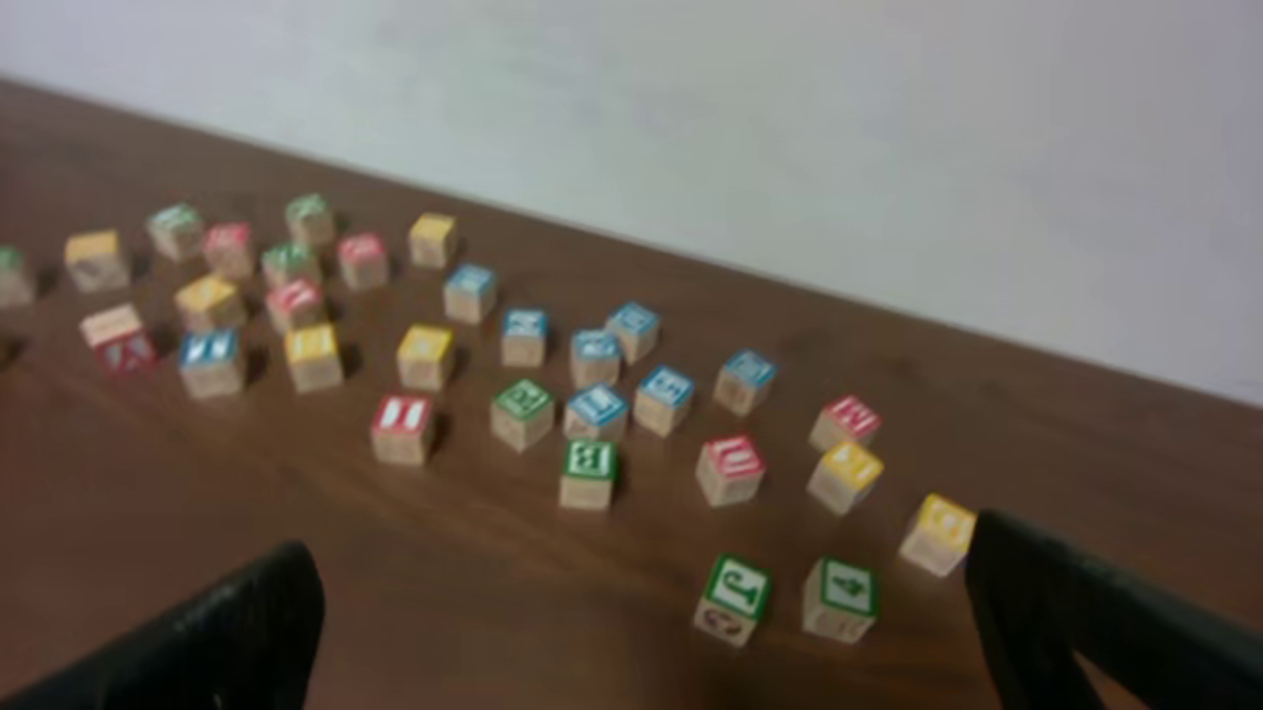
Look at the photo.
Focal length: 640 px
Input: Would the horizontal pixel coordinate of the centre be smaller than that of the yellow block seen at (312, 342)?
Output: No
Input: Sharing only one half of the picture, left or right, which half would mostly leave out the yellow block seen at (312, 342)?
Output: Right
